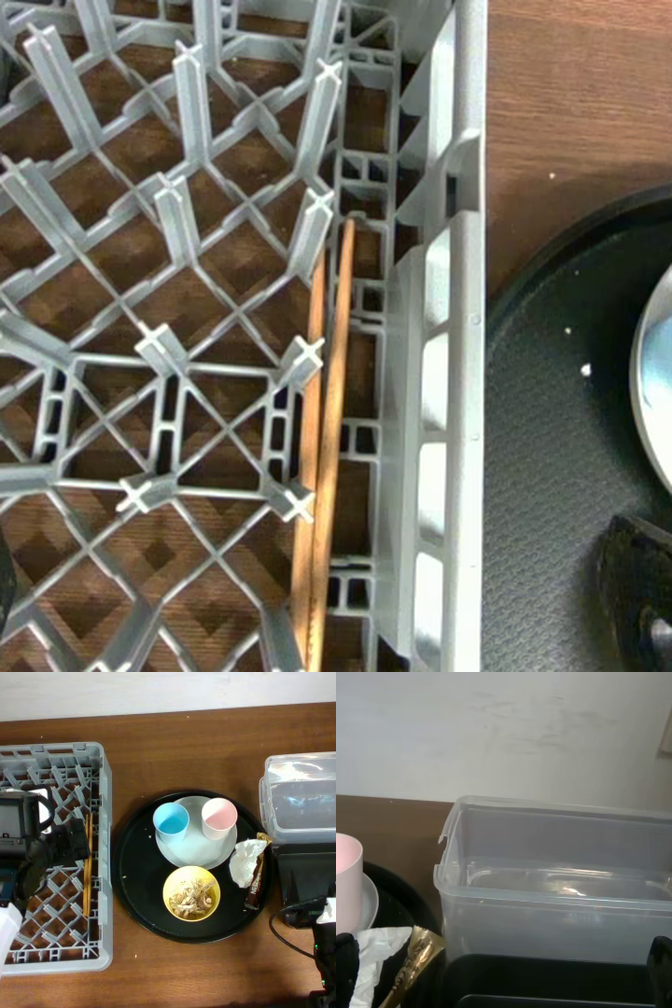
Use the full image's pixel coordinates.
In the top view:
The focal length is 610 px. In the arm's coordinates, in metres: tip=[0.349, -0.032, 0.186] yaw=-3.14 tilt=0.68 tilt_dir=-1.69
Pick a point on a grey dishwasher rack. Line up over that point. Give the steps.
Grey dishwasher rack: pixel (432, 376)
Where the gripper would land: (267, 502)
Gap right in the image ≈ 0.062 m
Gap up in the image ≈ 0.050 m
Image right, in the arm's axes = (cos(yaw), sin(yaw)) = (cos(-3.14), sin(-3.14)) = (-1.000, -0.002)
Image up, in the arm's axes = (-sin(yaw), cos(yaw)) = (0.002, -1.000)
Move = gap right × image right + gap up × image up = 0.062 × (-1.000, -0.002) + 0.050 × (0.002, -1.000) = (-0.062, -0.050) m
New position = tip + move = (0.349, -0.032) + (-0.062, -0.050) = (0.287, -0.082) m
Distance to move = √((-0.062)² + (-0.050)²) = 0.080 m
Lined up before the move (within 0.02 m)? 0.080 ≥ 0.02, so no
